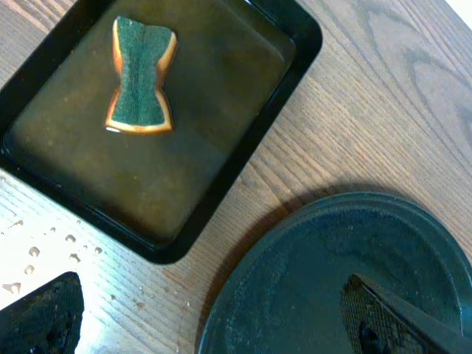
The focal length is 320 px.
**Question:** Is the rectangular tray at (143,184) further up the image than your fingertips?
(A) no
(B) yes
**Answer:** (B)

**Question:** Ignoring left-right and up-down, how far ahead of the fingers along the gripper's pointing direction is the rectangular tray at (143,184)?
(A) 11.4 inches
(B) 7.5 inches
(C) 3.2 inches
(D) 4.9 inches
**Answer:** (B)

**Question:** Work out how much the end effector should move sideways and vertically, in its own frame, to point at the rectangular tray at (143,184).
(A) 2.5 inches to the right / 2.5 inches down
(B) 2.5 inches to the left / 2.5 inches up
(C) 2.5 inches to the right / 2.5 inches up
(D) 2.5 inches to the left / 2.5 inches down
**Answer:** (D)

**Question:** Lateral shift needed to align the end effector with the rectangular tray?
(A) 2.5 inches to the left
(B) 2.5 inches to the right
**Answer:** (A)

